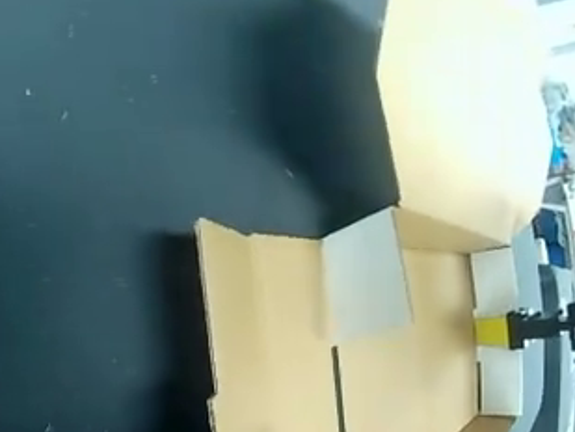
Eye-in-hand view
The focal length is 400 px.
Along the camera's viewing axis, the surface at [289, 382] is 14 centimeters out.
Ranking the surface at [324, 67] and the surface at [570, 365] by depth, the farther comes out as the surface at [570, 365].
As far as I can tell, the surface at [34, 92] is 10 centimeters from the camera.
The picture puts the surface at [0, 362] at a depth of 7 centimeters.
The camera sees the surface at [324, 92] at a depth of 21 centimeters.
